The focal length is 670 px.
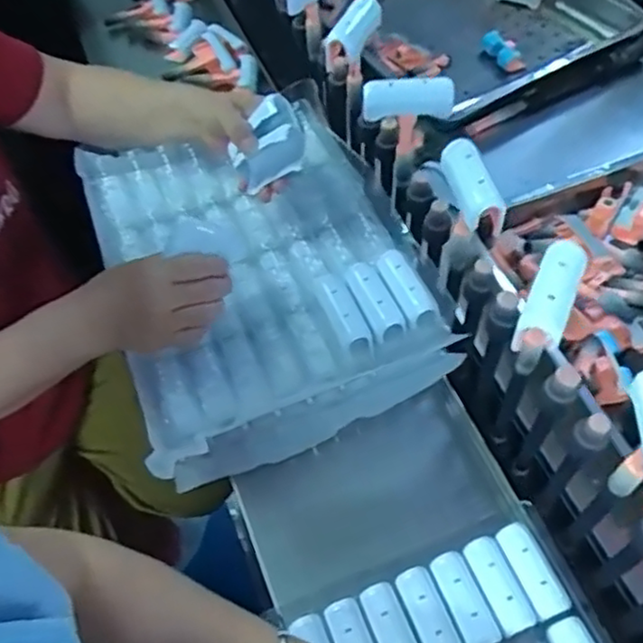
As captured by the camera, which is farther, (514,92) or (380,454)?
(514,92)

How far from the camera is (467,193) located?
1.696ft

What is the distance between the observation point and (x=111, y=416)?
0.848 metres

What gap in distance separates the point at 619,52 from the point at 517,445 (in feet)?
2.074

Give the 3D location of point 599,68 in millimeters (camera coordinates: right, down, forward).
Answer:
(390, -355, 934)

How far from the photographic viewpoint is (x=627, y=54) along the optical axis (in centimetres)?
95.0

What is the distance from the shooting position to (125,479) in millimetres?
893

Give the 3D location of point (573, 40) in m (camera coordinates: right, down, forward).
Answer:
(0.381, -0.426, 1.010)

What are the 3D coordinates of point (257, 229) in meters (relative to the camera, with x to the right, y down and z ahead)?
(-0.064, -0.093, 0.674)

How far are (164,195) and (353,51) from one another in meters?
0.242

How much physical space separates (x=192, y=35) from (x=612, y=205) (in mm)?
631

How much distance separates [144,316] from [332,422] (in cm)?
18.9

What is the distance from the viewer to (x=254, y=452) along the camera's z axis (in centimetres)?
59.1

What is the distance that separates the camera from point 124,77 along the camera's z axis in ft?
2.271

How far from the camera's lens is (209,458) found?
58.6cm

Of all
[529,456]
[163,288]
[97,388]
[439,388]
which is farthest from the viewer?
[97,388]

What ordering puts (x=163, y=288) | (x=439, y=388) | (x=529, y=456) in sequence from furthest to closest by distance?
1. (x=439, y=388)
2. (x=529, y=456)
3. (x=163, y=288)

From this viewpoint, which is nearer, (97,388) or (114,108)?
(114,108)

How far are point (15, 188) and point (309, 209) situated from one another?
30.2cm

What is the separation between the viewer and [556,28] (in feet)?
3.429

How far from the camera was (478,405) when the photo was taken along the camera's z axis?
65.1cm

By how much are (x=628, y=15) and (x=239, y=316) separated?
873 millimetres

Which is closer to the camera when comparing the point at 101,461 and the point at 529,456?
the point at 529,456
